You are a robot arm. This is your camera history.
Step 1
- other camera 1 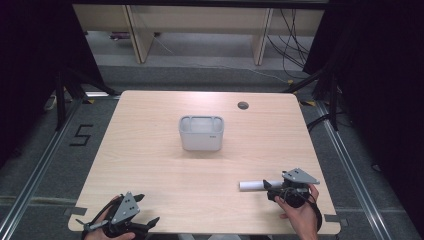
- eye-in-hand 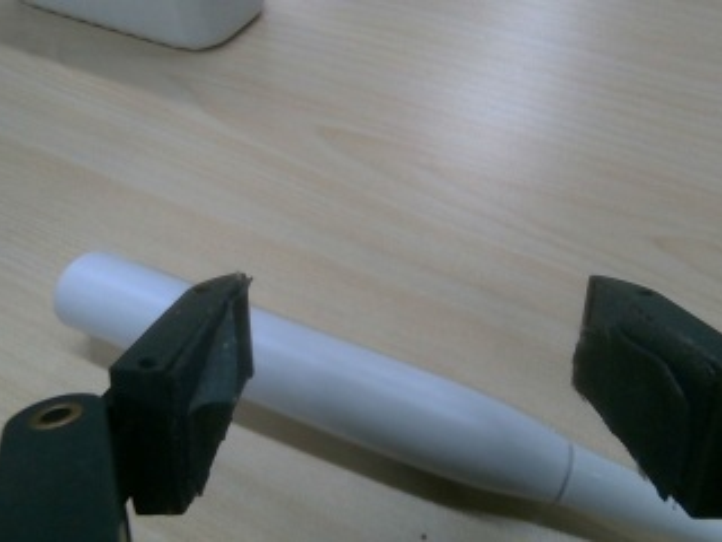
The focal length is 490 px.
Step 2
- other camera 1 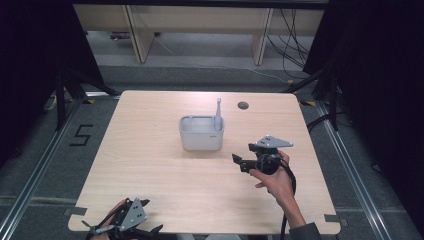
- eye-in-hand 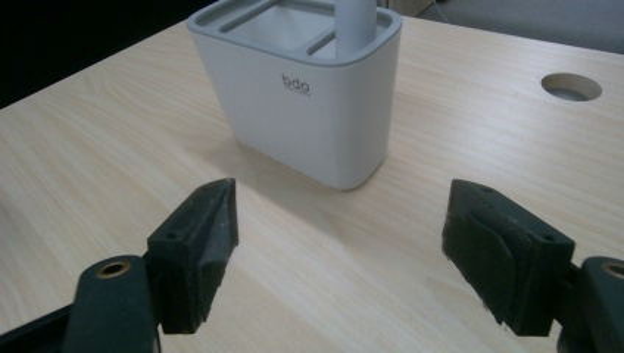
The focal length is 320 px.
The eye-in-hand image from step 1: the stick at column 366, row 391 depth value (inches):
5.2
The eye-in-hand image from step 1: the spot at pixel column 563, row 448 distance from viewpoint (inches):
5.0
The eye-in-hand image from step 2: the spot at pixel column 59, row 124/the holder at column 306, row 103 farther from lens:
spot at pixel column 59, row 124
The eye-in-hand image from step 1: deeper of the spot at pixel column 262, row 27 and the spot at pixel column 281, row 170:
spot at pixel column 262, row 27
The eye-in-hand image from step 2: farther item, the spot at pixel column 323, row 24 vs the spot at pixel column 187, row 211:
spot at pixel column 323, row 24
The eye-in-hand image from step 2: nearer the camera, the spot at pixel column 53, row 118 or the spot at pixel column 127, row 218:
spot at pixel column 127, row 218
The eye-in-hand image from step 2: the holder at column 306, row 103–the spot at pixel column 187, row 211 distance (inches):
5.3
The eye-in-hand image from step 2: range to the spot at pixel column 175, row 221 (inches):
2.9
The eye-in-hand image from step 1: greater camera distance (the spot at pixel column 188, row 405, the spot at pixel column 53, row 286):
spot at pixel column 53, row 286
